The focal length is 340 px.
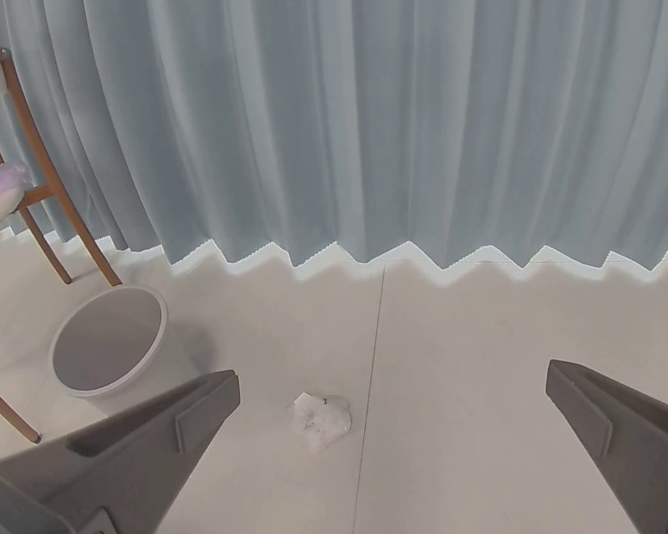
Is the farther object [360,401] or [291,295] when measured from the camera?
[291,295]

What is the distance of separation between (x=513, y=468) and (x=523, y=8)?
78.6 cm

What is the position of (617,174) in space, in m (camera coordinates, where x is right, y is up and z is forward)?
(0.618, 0.186, 0.549)

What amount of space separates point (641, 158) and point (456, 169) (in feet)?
1.377

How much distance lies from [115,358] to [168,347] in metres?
0.212

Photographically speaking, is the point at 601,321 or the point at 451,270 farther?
the point at 451,270

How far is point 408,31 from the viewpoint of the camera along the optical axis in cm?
51.9

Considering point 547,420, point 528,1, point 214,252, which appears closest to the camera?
point 528,1

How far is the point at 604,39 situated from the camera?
387 millimetres

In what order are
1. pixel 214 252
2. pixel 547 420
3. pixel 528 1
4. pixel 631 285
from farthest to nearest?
pixel 214 252
pixel 631 285
pixel 547 420
pixel 528 1

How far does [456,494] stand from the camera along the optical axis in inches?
18.31

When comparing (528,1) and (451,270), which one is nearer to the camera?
(528,1)

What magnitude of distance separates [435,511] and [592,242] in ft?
2.294

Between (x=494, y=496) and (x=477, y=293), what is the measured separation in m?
0.430

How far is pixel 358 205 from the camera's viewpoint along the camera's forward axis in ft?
2.457

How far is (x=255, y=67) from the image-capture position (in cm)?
57.1

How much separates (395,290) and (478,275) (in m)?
0.209

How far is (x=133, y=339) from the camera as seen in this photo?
0.658 m

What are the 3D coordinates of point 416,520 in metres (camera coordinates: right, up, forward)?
(0.108, -0.395, 0.451)

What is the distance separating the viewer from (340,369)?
2.216ft

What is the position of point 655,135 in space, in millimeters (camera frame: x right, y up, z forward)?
(658, 250, 455)

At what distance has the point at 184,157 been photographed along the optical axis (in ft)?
2.777

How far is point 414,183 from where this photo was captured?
73.5 centimetres
